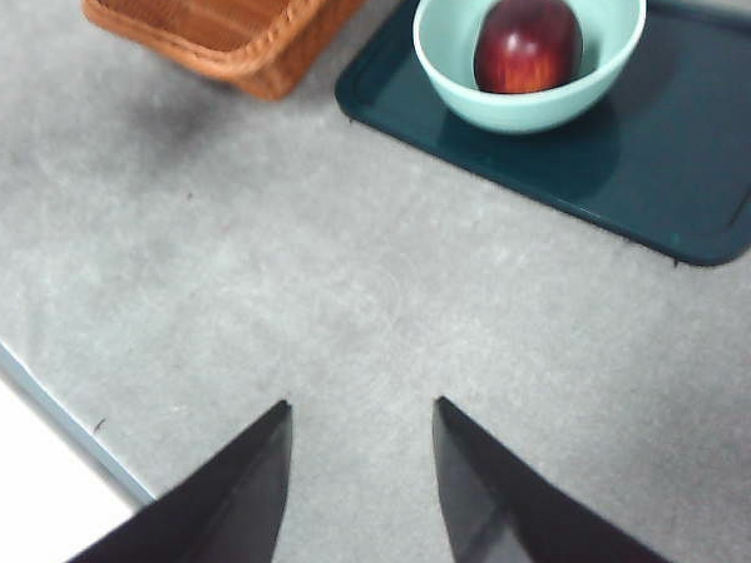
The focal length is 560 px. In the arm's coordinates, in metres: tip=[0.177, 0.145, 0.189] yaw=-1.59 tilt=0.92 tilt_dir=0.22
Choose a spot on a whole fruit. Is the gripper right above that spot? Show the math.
Whole fruit: pixel (525, 42)
Where the gripper would land: (467, 516)
Offset right in the picture ≈ 0.060 m
Offset up in the picture ≈ 0.224 m
Picture right, in the arm's axes = (cos(yaw), sin(yaw)) = (cos(-1.59), sin(-1.59)) = (-0.019, -1.000)
Picture up, in the arm's axes = (-sin(yaw), cos(yaw)) = (1.000, -0.019)
Move = offset right × picture right + offset up × picture up = 0.060 × (-0.019, -1.000) + 0.224 × (1.000, -0.019) = (0.223, -0.064) m
New position = tip + move = (0.177, 0.145) + (0.223, -0.064) = (0.400, 0.081) m
Distance to move = √(0.223² + (-0.064)²) = 0.232 m
Lined up (within 0.02 m)? 0.232 ≥ 0.02, so no
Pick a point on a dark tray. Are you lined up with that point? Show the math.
Dark tray: pixel (651, 171)
Where the gripper would land: (467, 516)
Offset right in the picture ≈ 0.116 m
Offset up in the picture ≈ 0.170 m
Picture right, in the arm's axes = (cos(yaw), sin(yaw)) = (cos(-1.59), sin(-1.59)) = (-0.019, -1.000)
Picture up, in the arm's axes = (-sin(yaw), cos(yaw)) = (1.000, -0.019)
Move = offset right × picture right + offset up × picture up = 0.116 × (-0.019, -1.000) + 0.170 × (1.000, -0.019) = (0.168, -0.119) m
New position = tip + move = (0.177, 0.145) + (0.168, -0.119) = (0.345, 0.026) m
Distance to move = √(0.168² + (-0.119)²) = 0.206 m
Lined up (within 0.02 m)? 0.206 ≥ 0.02, so no
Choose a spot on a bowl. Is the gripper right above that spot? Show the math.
Bowl: pixel (450, 58)
Where the gripper would land: (467, 516)
Offset right in the picture ≈ 0.018 m (measured in the arm's xy plane; from this camera angle, the point appears left of the landing spot)
Offset up in the picture ≈ 0.252 m
Picture right, in the arm's axes = (cos(yaw), sin(yaw)) = (cos(-1.59), sin(-1.59)) = (-0.019, -1.000)
Picture up, in the arm's axes = (-sin(yaw), cos(yaw)) = (1.000, -0.019)
Move = offset right × picture right + offset up × picture up = 0.018 × (-0.019, -1.000) + 0.252 × (1.000, -0.019) = (0.252, -0.023) m
New position = tip + move = (0.177, 0.145) + (0.252, -0.023) = (0.429, 0.122) m
Distance to move = √(0.252² + (-0.023)²) = 0.253 m
Lined up (within 0.02 m)? 0.253 ≥ 0.02, so no
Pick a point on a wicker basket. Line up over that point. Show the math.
Wicker basket: pixel (231, 20)
Where the gripper would land: (467, 516)
Offset right in the picture ≈ -0.147 m
Offset up in the picture ≈ 0.361 m
Picture right, in the arm's axes = (cos(yaw), sin(yaw)) = (cos(-1.59), sin(-1.59)) = (-0.019, -1.000)
Picture up, in the arm's axes = (-sin(yaw), cos(yaw)) = (1.000, -0.019)
Move = offset right × picture right + offset up × picture up = -0.147 × (-0.019, -1.000) + 0.361 × (1.000, -0.019) = (0.364, 0.140) m
New position = tip + move = (0.177, 0.145) + (0.364, 0.140) = (0.541, 0.285) m
Distance to move = √(0.364² + 0.140²) = 0.390 m
Lined up before the move (within 0.02 m)? 0.390 ≥ 0.02, so no
